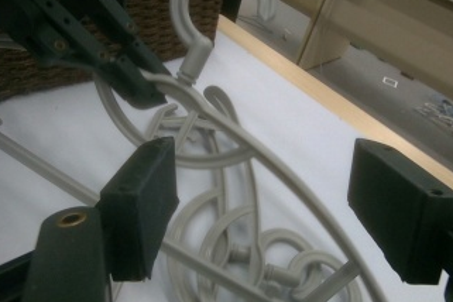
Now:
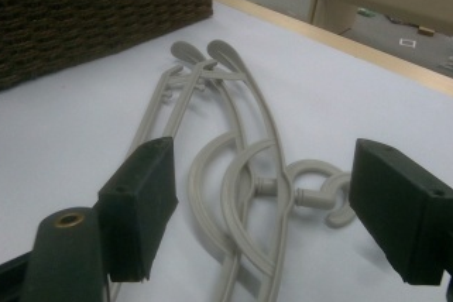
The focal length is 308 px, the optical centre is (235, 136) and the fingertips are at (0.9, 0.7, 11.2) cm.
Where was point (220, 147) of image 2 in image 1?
[203, 204]
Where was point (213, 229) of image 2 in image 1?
[186, 294]
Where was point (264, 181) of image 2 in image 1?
[239, 248]
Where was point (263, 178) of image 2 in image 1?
[238, 245]
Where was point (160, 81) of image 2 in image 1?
[154, 118]
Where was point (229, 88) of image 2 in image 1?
[219, 140]
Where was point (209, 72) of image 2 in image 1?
[203, 121]
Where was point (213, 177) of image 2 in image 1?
[195, 232]
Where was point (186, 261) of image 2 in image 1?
out of view
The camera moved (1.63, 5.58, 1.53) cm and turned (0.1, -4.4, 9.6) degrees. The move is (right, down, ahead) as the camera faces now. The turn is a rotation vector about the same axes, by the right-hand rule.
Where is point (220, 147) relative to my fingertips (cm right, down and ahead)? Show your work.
Match in image 1: (203, 204)
Lens distortion: small
Without the rotation = (203, 204) rotated by (-0.1, 4.4, -9.6) degrees = (238, 207)
Shift in y = 207 - 147 = 60 px
Pixels from centre = 207 - 136 = 71 px
Depth = (focal length · move down - pixels from centre · move ahead) / shift = (308 · 5.58 - 71 · 1.53) / 60 = (1718.64 - 108.63) / 60 = 1610.01 / 60 = 26.8 cm
Right of the camera = (x - centre x) · depth / focal length = (220 - 235) · 26.8 / 308 = -1.3 cm
Down from the camera = (y - centre y) · depth / focal length = (147 - 136) · 26.8 / 308 = 1.0 cm
From the fingertips = (right, down, depth) - fingertips = (-1.3, 1.0, 26.8) - (0.9, 0.7, 11.2) = (-2.2, 0.3, 15.6) cm
Between the fingers? no
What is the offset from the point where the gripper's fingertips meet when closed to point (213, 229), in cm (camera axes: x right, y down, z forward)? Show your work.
Match in image 1: (186, 294)
Lens distortion: small
Without the rotation = (186, 294) rotated by (-0.1, 4.4, -9.6) degrees = (237, 298)
Shift in y = 298 - 229 = 69 px
Pixels from centre = 298 - 136 = 162 px
Depth = (focal length · move down - pixels from centre · move ahead) / shift = (308 · 5.58 - 162 · 1.53) / 69 = (1718.64 - 247.86) / 69 = 1470.78 / 69 = 21.3 cm
Right of the camera = (x - centre x) · depth / focal length = (213 - 235) · 21.3 / 308 = -1.5 cm
Down from the camera = (y - centre y) · depth / focal length = (229 - 136) · 21.3 / 308 = 6.4 cm
From the fingertips = (right, down, depth) - fingertips = (-1.5, 6.4, 21.3) - (0.9, 0.7, 11.2) = (-2.4, 5.7, 10.1) cm
Between the fingers? no
